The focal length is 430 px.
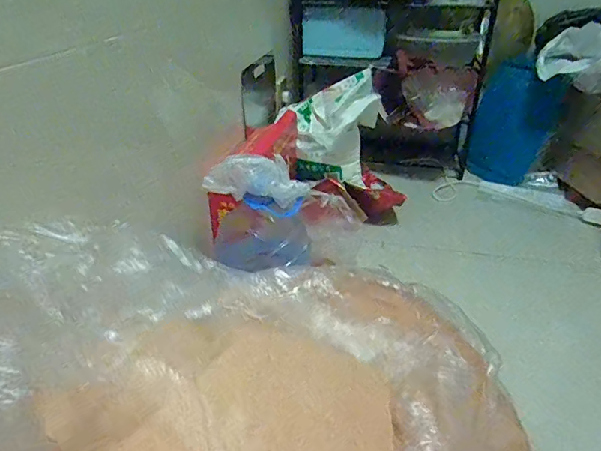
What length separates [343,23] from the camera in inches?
58.89

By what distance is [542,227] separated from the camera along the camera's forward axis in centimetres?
142.3

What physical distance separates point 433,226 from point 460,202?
147 millimetres

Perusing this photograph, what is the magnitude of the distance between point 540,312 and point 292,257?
795 mm

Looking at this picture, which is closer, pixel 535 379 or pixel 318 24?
pixel 535 379

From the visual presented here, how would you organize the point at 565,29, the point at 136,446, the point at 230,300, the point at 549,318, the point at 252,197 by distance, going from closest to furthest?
the point at 136,446
the point at 230,300
the point at 252,197
the point at 549,318
the point at 565,29

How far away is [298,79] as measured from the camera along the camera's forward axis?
1.535 m

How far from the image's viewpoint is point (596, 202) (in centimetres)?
133.1

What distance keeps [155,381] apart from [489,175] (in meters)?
1.556

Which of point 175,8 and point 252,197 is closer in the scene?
point 252,197

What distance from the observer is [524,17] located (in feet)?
4.543

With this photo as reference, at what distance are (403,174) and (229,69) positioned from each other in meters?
0.729

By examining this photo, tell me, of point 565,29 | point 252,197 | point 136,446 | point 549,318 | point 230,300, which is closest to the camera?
point 136,446

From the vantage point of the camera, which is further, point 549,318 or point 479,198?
point 479,198

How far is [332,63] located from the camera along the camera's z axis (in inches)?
62.62

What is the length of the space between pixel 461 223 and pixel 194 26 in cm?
112.6

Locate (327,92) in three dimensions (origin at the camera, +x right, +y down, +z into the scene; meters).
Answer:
(0.075, -0.375, 1.217)

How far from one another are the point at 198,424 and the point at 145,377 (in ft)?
0.204

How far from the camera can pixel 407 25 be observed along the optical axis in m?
1.427

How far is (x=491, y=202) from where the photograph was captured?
58.94 inches

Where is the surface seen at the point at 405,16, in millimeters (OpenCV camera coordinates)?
(345, -686, 1412)

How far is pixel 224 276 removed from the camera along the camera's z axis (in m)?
0.586

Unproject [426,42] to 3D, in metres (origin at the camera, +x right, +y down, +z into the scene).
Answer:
(0.420, -0.614, 1.445)
